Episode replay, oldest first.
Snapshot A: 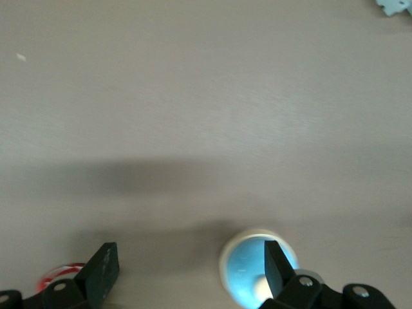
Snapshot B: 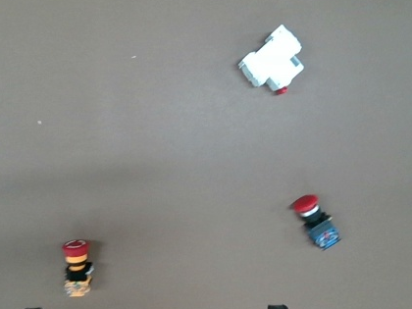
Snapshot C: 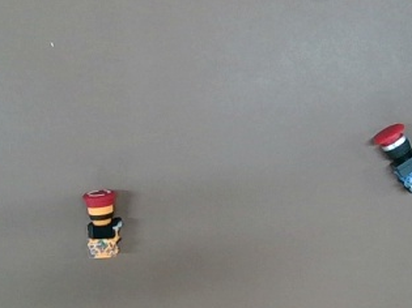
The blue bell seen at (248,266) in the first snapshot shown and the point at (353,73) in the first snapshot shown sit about 7.3 in from each other.
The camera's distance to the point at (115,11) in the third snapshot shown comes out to 23.7 in.
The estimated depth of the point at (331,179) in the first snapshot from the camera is 8.6 in.
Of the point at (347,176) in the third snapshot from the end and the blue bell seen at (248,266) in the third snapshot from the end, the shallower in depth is the blue bell seen at (248,266) in the third snapshot from the end.
